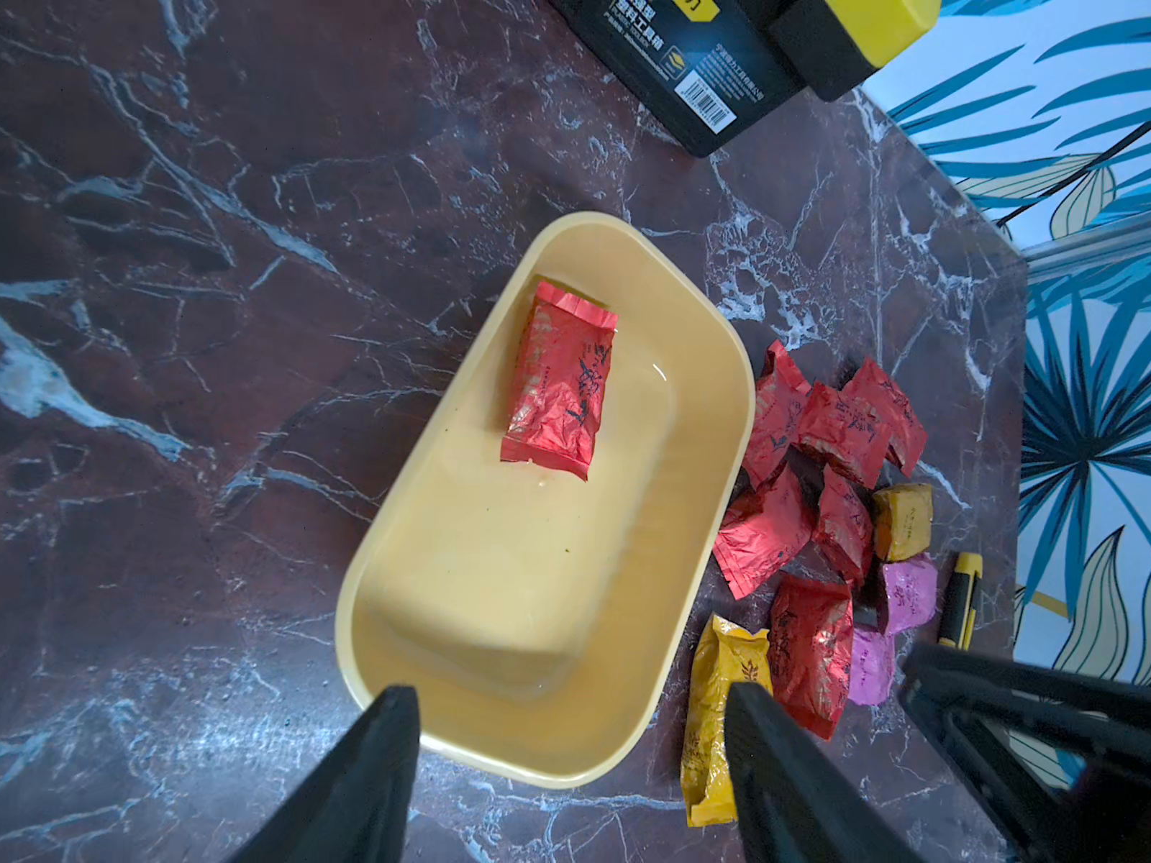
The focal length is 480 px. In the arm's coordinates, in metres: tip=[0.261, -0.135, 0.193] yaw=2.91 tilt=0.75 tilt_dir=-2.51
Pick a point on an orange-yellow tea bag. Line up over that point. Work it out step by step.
Orange-yellow tea bag: at (732, 651)
Where the gripper would land: (389, 561)
Offset right in the picture ≈ 0.219 m
Offset up in the picture ≈ -0.073 m
Picture right, in the arm's axes = (cos(yaw), sin(yaw)) = (cos(2.91), sin(2.91)) = (-0.973, 0.230)
Picture up, in the arm's axes = (-sin(yaw), cos(yaw)) = (-0.230, -0.973)
Move = offset right * picture right + offset up * picture up = 0.219 * (-0.973, 0.230) + (-0.073) * (-0.230, -0.973) = (-0.196, 0.121) m
Goal = tip + move = (0.261, -0.135) + (-0.196, 0.121) = (0.065, -0.014) m
Distance to move = sqrt((-0.196)^2 + 0.121^2) = 0.230 m
Lined up already (within 0.02 m)? 0.230 >= 0.02, so no
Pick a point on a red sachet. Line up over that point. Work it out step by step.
Red sachet: at (569, 334)
Where the gripper would land: (389, 561)
Offset right in the picture ≈ 0.088 m
Offset up in the picture ≈ 0.114 m
Picture right, in the arm's axes = (cos(yaw), sin(yaw)) = (cos(2.91), sin(2.91)) = (-0.973, 0.230)
Picture up, in the arm's axes = (-sin(yaw), cos(yaw)) = (-0.230, -0.973)
Move = offset right * picture right + offset up * picture up = 0.088 * (-0.973, 0.230) + 0.114 * (-0.230, -0.973) = (-0.112, -0.091) m
Goal = tip + move = (0.261, -0.135) + (-0.112, -0.091) = (0.149, -0.226) m
Distance to move = sqrt((-0.112)^2 + (-0.091)^2) = 0.144 m
Lined up already (within 0.02 m)? 0.144 >= 0.02, so no
